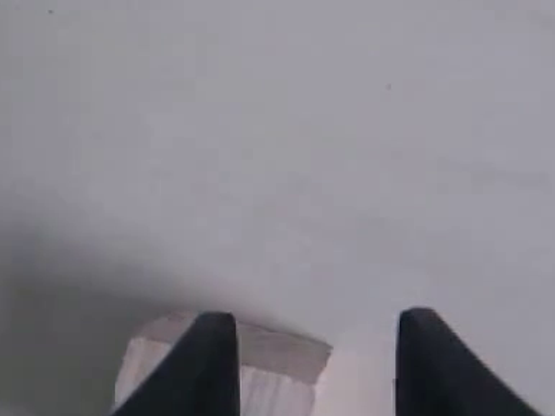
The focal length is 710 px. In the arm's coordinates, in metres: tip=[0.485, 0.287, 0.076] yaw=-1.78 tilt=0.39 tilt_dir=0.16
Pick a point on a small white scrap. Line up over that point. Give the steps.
Small white scrap: pixel (283, 366)
Where the gripper would land: (355, 275)
Gap right in the image ≈ -0.015 m
Gap up in the image ≈ -0.016 m
Image right, in the arm's axes = (cos(yaw), sin(yaw)) = (cos(-1.78), sin(-1.78)) = (-0.208, -0.978)
Image up, in the arm's axes = (-sin(yaw), cos(yaw)) = (0.978, -0.208)
Move = gap right × image right + gap up × image up = -0.015 × (-0.208, -0.978) + (-0.016) × (0.978, -0.208) = (-0.013, 0.018) m
Goal = tip + move = (0.485, 0.287) + (-0.013, 0.018) = (0.472, 0.305) m
Distance to move = √((-0.013)² + 0.018²) = 0.022 m
Lined up already (within 0.02 m)? 0.022 ≥ 0.02, so no
